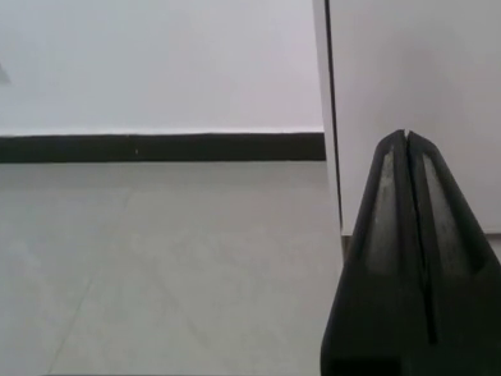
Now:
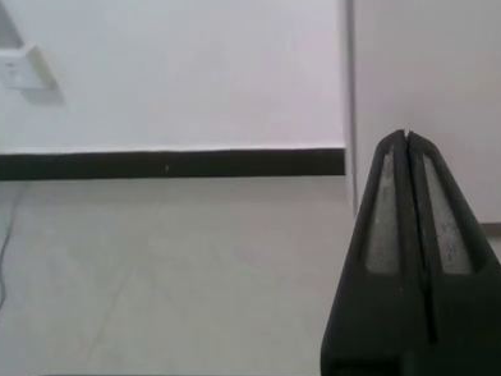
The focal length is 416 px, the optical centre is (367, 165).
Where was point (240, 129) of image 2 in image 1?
[215, 111]
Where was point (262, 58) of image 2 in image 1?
[234, 32]
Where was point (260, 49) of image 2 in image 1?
[230, 21]
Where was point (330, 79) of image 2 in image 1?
[315, 58]
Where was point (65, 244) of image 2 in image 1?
[23, 238]
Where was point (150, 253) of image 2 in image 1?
[116, 251]
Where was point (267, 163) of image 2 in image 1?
[247, 147]
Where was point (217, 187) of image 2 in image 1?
[192, 173]
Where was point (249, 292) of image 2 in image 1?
[224, 298]
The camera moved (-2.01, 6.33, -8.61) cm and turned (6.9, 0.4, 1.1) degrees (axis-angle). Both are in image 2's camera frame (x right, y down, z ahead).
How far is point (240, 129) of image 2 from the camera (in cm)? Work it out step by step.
In image 1: (215, 111)
Lens distortion: small
With the camera's turn undone = (215, 111) rotated by (-6.9, -0.4, -1.1) degrees = (212, 164)
Shift in y = 164 - 129 = 35 px
Pixels from centre = 164 - 165 = -1 px
Depth = (focal length * move down - pixels from centre * move ahead) / shift = (416 * 6.33 - (-1) * (-8.61)) / 35 = (2633.28 - 8.61) / 35 = 2624.67 / 35 = 75.0 cm
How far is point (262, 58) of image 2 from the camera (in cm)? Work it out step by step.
In image 1: (234, 32)
Lens distortion: small
With the camera's turn undone = (234, 32) rotated by (-6.9, -0.4, -1.1) degrees = (233, 88)
Shift in y = 88 - 58 = 30 px
Pixels from centre = 88 - 165 = -77 px
Depth = (focal length * move down - pixels from centre * move ahead) / shift = (416 * 6.33 - (-77) * (-8.61)) / 30 = (2633.28 - 662.97) / 30 = 1970.31 / 30 = 65.7 cm
